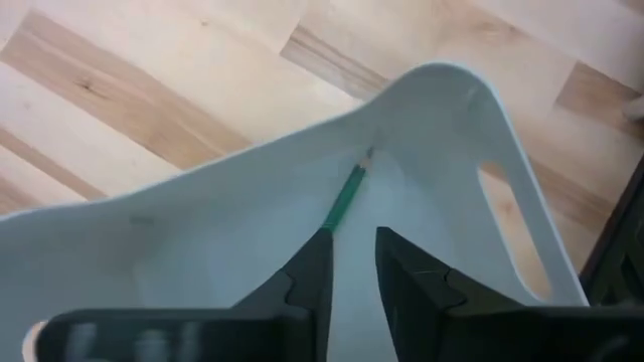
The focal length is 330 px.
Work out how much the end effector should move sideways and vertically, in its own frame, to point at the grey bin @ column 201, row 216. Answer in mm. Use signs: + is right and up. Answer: (-81, -30)
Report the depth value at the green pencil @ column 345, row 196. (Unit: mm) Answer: 187
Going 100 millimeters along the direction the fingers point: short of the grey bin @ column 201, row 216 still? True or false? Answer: False.
